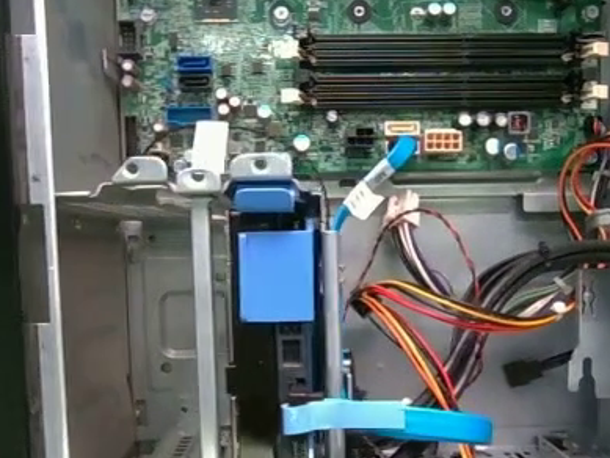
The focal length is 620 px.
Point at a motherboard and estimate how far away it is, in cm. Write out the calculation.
Position in the image: (336, 33)
Opposite edges: (119, 43), (584, 43)
Size in pixels = 584 − 119 = 465 px
Real size ≈ 22.8 cm
Distance from the camera = focal length × real size ÷ size in pixels = 620 × 22.8 ÷ 465 = 30.4 cm
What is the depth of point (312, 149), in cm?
31.4
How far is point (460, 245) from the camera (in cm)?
32.4
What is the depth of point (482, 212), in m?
0.332
